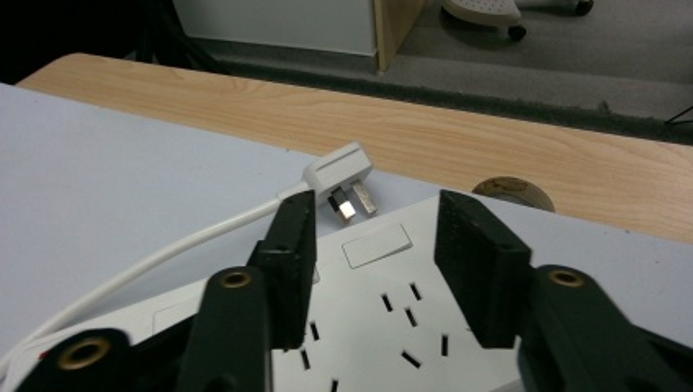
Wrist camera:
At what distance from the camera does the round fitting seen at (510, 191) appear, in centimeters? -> 22.9 centimeters
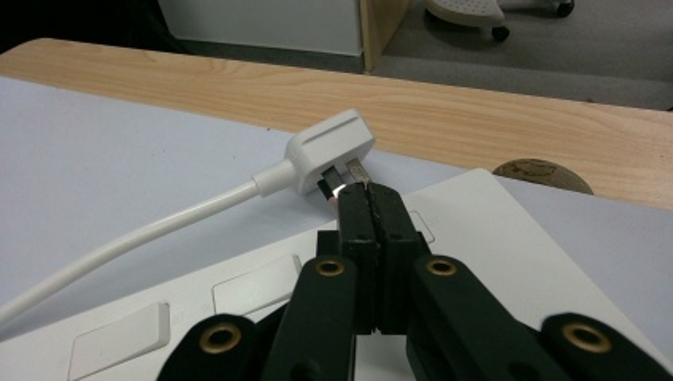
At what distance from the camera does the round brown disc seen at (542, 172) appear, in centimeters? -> 18.5 centimeters
